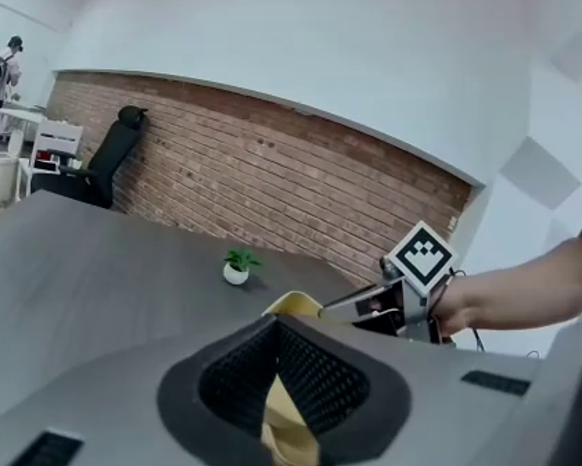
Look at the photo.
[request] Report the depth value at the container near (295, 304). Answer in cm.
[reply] 30.6
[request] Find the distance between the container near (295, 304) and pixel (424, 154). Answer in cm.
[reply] 92.3
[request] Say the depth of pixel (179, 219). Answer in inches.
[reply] 50.4
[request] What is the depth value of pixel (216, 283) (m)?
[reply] 0.486
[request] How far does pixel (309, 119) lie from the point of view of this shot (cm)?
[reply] 102.6
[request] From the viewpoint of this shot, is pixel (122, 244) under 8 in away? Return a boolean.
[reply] false
